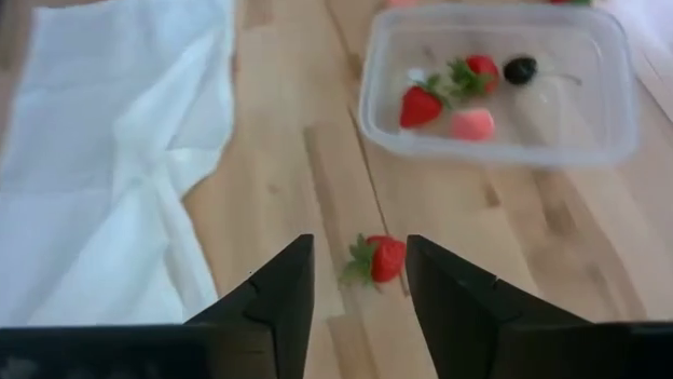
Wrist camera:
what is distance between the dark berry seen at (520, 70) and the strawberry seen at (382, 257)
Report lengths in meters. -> Approximately 0.184 m.
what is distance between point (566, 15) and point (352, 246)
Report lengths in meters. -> Approximately 0.227 m.
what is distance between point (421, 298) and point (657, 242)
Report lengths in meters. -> Approximately 0.244 m.
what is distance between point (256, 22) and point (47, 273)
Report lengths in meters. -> Approximately 0.292 m.
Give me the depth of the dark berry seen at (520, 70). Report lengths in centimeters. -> That's 27.3 cm.
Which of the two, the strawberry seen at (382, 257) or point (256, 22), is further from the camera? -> Point (256, 22) is more distant.
